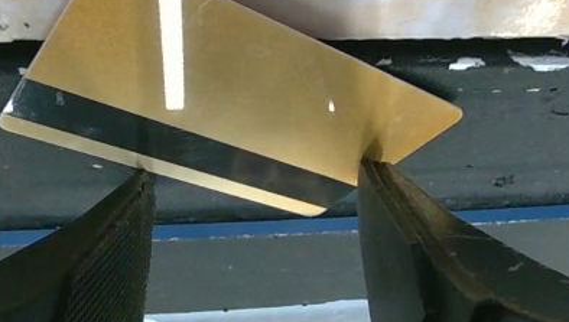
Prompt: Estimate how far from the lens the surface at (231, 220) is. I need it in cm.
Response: The surface at (231, 220) sits about 17.1 cm away.

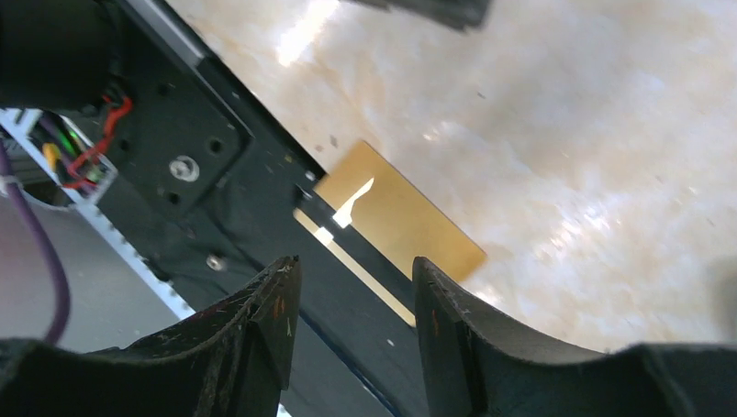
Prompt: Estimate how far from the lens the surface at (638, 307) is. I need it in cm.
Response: The surface at (638, 307) sits about 18.3 cm away.

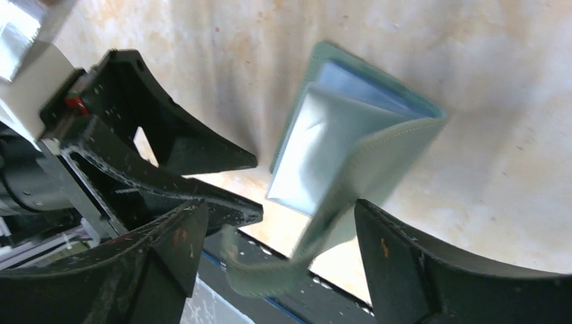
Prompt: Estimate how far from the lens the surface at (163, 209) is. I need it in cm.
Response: The surface at (163, 209) sits about 17.3 cm away.

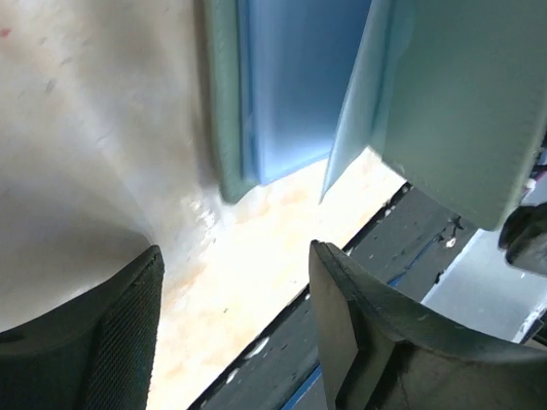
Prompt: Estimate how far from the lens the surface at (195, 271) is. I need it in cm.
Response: The surface at (195, 271) sits about 16.8 cm away.

